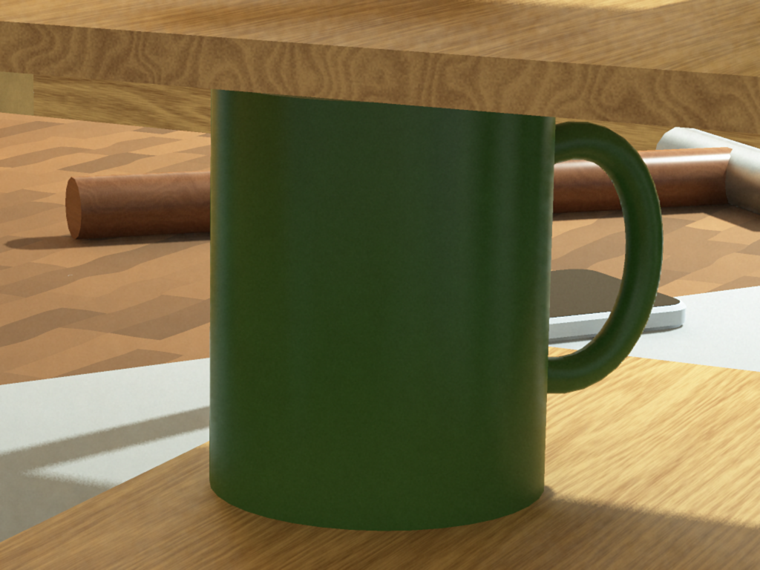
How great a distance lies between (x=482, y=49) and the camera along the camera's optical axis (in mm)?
517

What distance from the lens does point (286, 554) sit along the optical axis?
2.070 ft

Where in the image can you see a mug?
(398,306)

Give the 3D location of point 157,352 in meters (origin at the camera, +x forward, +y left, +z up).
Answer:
(0.883, 0.073, -0.022)

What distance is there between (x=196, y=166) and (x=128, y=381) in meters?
0.424

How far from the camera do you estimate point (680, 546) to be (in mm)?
642

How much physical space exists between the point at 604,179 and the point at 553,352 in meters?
0.309

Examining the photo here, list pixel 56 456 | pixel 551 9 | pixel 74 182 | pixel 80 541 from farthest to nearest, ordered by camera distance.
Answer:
pixel 74 182
pixel 56 456
pixel 80 541
pixel 551 9

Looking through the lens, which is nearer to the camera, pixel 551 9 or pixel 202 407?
pixel 551 9

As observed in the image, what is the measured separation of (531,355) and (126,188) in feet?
1.397

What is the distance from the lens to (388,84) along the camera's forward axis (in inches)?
20.31

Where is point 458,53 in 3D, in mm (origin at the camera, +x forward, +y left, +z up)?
(511, -15, 44)

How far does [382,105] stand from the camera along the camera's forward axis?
0.629 metres

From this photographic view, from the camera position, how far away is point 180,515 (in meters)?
0.660

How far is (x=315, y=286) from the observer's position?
64.1cm

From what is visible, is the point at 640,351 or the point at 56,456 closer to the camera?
the point at 56,456

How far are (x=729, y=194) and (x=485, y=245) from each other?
52.9 centimetres

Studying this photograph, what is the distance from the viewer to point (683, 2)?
2.004ft
